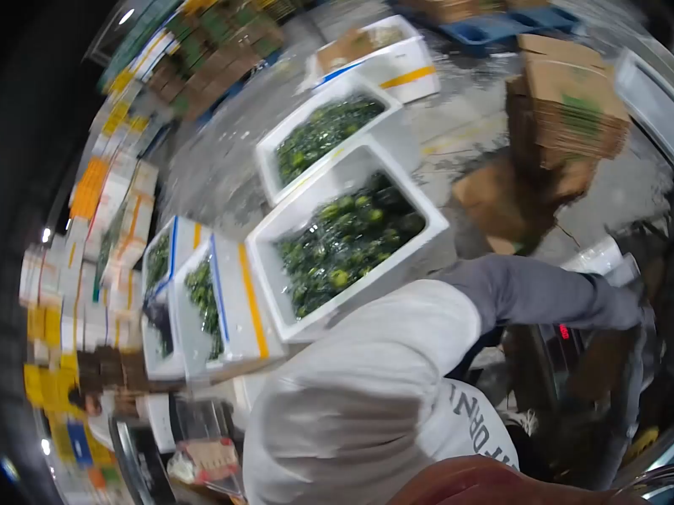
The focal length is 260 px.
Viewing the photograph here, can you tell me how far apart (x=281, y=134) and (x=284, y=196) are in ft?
1.000

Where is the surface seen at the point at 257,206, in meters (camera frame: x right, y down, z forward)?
(-0.413, -0.241, 1.286)

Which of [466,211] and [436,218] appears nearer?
[436,218]

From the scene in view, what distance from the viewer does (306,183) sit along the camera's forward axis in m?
0.730

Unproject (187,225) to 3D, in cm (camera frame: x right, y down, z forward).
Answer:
(-112.0, -20.5, 170.2)

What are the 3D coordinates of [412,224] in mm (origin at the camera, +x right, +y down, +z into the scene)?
(193, -73, 643)

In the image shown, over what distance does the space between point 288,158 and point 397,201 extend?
1.348 feet

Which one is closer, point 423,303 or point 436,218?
point 423,303

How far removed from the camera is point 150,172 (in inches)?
78.39

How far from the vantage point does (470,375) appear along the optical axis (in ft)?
1.632

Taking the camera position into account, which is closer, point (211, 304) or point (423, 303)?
point (423, 303)

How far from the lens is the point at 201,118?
2.105 metres

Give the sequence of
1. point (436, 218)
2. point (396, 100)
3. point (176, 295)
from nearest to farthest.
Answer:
1. point (436, 218)
2. point (396, 100)
3. point (176, 295)

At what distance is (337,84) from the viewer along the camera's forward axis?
835 mm

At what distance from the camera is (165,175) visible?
234.0 centimetres

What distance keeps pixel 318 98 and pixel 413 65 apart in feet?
1.272

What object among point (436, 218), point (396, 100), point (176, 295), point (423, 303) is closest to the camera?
point (423, 303)

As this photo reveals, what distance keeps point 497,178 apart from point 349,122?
1.598 ft

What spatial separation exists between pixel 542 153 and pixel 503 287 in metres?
0.485

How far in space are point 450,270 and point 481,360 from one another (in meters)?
0.579

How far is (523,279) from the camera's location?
23.2 centimetres

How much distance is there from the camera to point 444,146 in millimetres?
812

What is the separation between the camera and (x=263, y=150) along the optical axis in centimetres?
89.2
